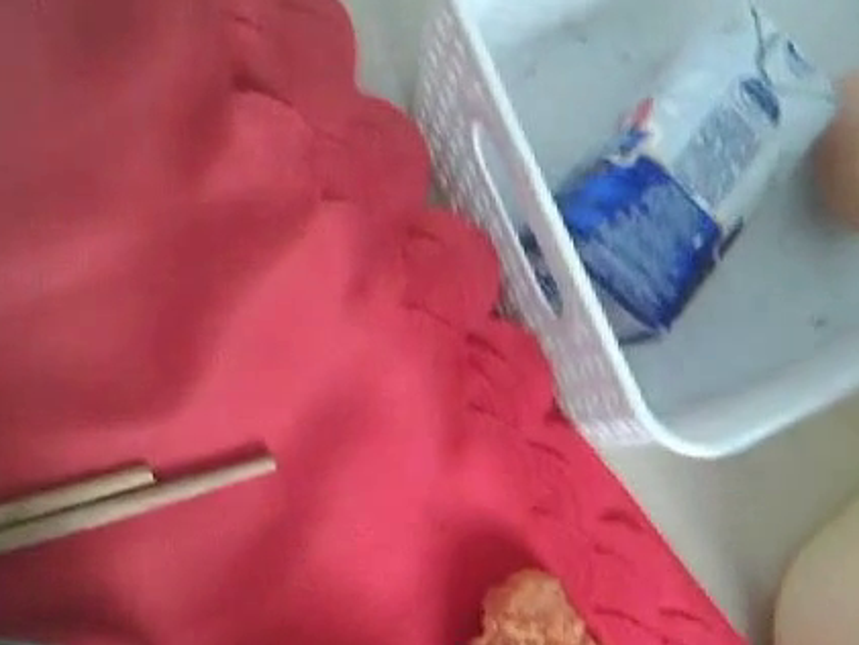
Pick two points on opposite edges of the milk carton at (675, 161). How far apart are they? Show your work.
Physical size ≈ 4.3 cm
Endpoints: (630, 120), (743, 224)
Size in pixels = √((743 − 630)² + (224 − 120)²) = 154 px
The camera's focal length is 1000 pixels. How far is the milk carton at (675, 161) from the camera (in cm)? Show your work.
Distance from the camera = focal length × physical size / size in pixels = 1000 × 4.3 / 154 = 27.9 cm
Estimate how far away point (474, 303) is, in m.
0.287
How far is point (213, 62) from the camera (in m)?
0.277
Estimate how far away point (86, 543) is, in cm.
26.3
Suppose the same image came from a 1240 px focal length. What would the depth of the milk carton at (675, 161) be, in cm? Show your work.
Distance from the camera = focal length × physical size / size in pixels = 1240 × 4.3 / 154 = 34.6 cm
